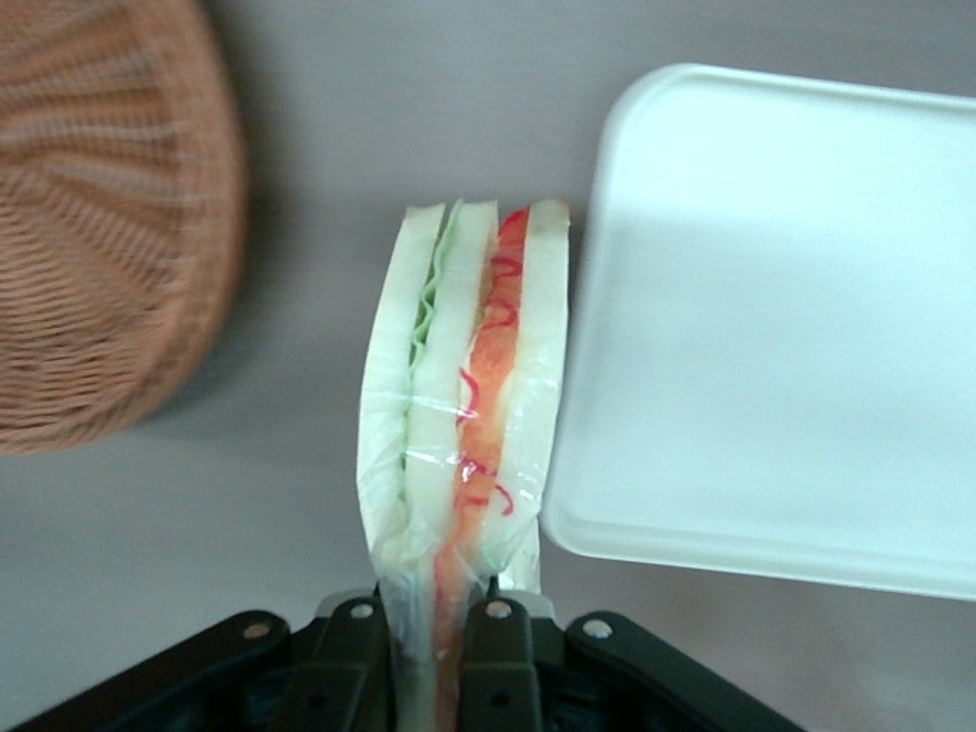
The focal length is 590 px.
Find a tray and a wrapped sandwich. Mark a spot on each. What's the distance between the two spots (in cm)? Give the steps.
Tray: pixel (776, 321), depth ≈ 30.1 cm
Wrapped sandwich: pixel (464, 410), depth ≈ 13.9 cm
Gap across the image ≈ 15.6 cm
Depth gap = 30.1 − 13.9 = 16.2 cm
Straight-line distance = √(gap across the image² + depth gap²) = √(15.6² + 16.2²) = 22.5 cm
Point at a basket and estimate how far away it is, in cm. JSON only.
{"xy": [107, 214], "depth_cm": 28.1}
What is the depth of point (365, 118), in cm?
27.1
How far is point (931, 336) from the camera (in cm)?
30.0
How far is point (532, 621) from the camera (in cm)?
11.9
